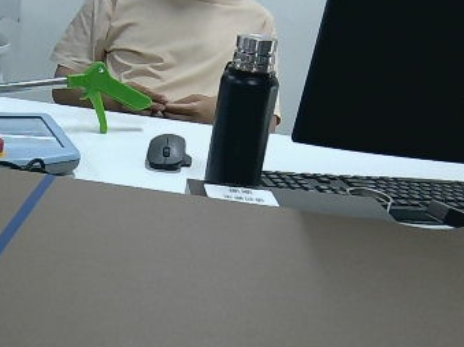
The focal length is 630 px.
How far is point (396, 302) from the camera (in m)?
0.450
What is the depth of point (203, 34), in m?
1.518
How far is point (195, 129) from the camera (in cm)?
118.7
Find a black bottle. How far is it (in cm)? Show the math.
Pixel: (248, 84)
Opposite edges: (216, 105), (273, 115)
Size in the image = sqrt((273 - 216)^2 + (115 - 105)^2) = 58 px
True size: about 6.9 cm
Depth = focal length * true size / size in the image = 630 * 6.9 / 58 = 74.9 cm
